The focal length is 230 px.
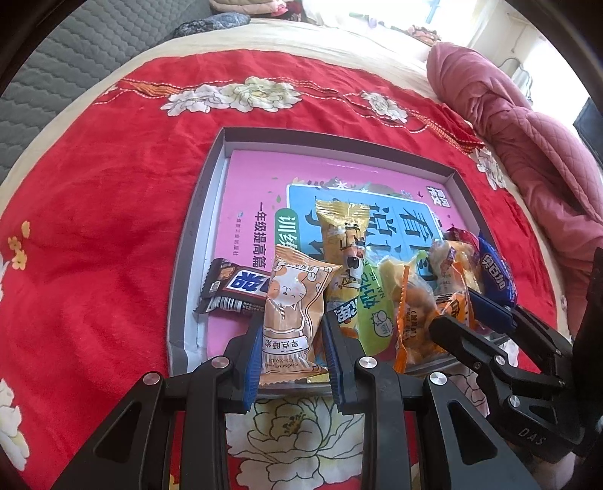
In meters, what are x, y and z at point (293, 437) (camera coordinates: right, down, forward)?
(-0.002, 0.112, 0.114)

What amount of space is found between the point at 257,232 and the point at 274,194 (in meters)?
0.044

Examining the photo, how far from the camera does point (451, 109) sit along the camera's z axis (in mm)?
507

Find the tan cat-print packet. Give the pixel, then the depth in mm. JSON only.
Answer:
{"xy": [292, 309], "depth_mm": 110}

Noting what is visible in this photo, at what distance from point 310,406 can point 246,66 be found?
1.697 feet

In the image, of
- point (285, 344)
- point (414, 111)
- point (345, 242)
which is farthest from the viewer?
point (414, 111)

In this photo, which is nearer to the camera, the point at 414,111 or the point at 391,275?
the point at 391,275

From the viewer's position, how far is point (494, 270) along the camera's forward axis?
14.6cm

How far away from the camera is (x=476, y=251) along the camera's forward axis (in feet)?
0.580

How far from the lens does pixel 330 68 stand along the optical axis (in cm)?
38.6

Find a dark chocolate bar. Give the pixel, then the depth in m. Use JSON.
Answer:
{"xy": [236, 292], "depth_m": 0.136}

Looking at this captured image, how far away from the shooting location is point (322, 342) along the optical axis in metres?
0.108

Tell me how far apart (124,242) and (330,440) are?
21.3 cm

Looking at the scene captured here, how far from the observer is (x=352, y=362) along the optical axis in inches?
3.19

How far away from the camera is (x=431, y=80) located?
0.493m

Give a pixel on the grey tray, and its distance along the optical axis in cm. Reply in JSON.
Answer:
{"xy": [194, 222], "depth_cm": 15.2}

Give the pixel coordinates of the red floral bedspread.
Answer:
(94, 196)

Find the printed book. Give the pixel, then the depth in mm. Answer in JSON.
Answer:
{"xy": [256, 177], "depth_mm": 207}

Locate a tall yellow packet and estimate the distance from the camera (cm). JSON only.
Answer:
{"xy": [345, 241], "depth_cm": 13.9}

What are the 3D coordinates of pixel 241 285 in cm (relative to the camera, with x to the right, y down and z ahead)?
(-3.4, 1.7, 13.9)

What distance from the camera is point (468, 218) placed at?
0.764 ft

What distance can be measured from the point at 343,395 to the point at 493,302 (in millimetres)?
157

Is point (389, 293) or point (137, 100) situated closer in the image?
point (389, 293)
